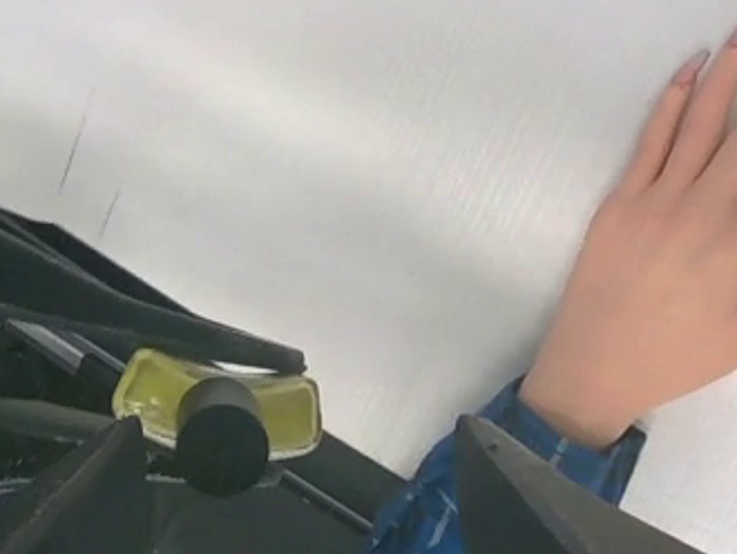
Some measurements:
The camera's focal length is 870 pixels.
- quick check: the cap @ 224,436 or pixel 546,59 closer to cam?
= cap @ 224,436
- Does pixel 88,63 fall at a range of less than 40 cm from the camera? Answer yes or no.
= No
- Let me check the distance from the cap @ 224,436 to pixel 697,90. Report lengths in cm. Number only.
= 29.8
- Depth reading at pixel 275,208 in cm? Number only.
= 46.6
